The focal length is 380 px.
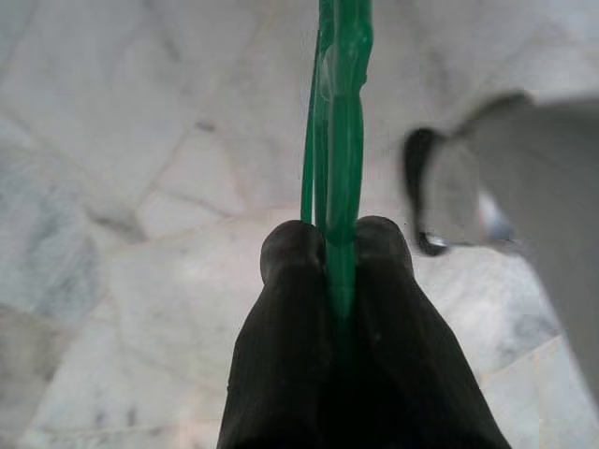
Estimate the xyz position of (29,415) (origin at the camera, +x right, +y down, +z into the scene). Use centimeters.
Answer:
(-61.5, 42.1, 84.1)

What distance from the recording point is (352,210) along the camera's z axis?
72 millimetres

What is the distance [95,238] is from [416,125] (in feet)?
1.954

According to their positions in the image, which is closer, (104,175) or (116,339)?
(104,175)

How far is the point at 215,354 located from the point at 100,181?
1.244 ft

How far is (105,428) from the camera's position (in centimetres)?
80.5

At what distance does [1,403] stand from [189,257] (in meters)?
0.620

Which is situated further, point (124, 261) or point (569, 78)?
point (124, 261)

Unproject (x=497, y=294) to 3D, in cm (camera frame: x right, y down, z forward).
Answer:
(31.9, 10.7, 61.0)

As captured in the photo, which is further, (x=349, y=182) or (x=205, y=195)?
(x=205, y=195)

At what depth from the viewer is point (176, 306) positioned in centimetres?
69.5

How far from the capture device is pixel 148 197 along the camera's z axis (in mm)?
655

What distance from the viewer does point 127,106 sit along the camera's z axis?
0.619 m

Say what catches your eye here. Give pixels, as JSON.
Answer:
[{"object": "thin green hanger", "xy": [342, 112]}]

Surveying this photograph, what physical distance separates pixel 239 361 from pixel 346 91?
0.163ft

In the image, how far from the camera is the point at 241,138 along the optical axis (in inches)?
23.66

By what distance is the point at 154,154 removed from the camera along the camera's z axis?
0.633m

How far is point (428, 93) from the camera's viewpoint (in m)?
0.548
